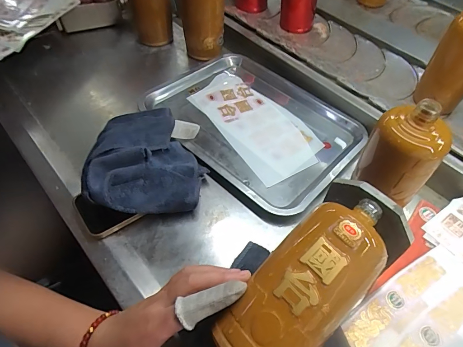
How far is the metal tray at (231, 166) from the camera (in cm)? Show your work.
Opposite edges: (183, 74), (326, 188)
Physical size ~ 32.6 cm
Size in pixels = sqrt((326 - 183)**2 + (188 - 74)**2) = 183 px
Focal length ~ 310 px
Distance = focal length * physical size / size in pixels = 310 * 32.6 / 183 = 55.2 cm
